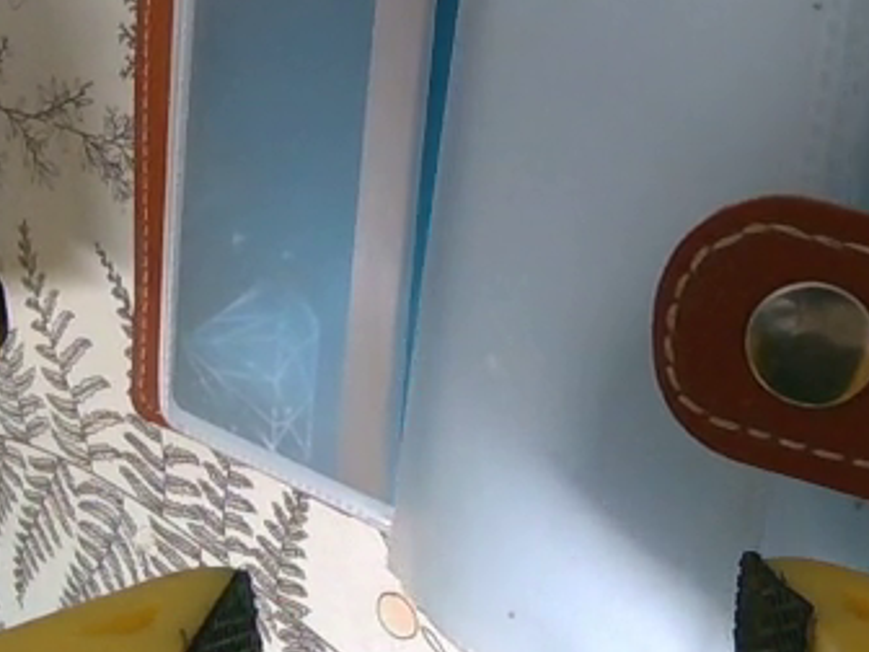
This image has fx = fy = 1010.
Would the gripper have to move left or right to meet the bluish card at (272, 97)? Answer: left
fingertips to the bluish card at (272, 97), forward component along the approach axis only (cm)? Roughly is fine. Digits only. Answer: 7
